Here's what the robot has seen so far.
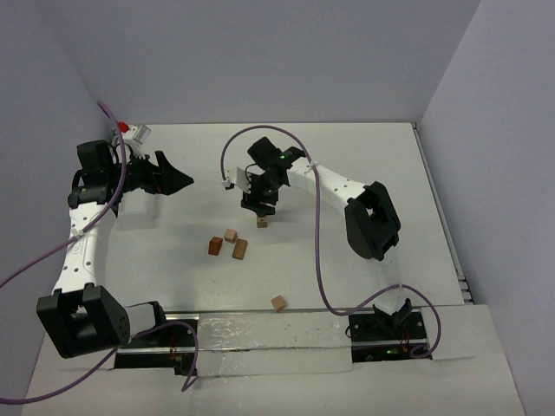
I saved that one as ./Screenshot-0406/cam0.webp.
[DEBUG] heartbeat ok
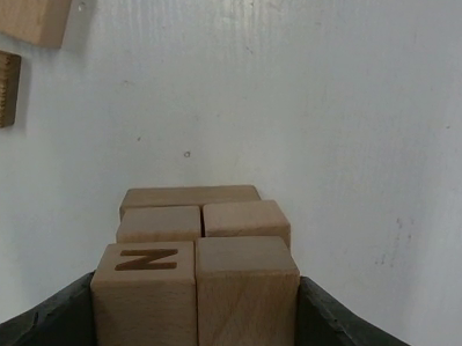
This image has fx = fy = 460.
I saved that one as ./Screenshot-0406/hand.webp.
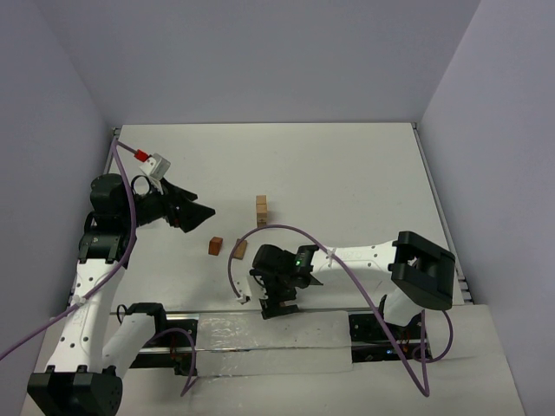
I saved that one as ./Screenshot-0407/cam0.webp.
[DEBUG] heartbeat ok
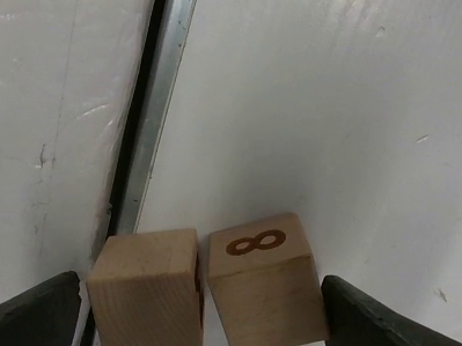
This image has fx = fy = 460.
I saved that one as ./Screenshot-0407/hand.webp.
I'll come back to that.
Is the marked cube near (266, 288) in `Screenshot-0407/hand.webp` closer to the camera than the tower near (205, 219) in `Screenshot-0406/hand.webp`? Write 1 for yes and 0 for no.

1

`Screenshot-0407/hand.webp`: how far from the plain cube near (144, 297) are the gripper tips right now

2.6 centimeters

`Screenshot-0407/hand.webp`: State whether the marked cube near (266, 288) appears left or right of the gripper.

right

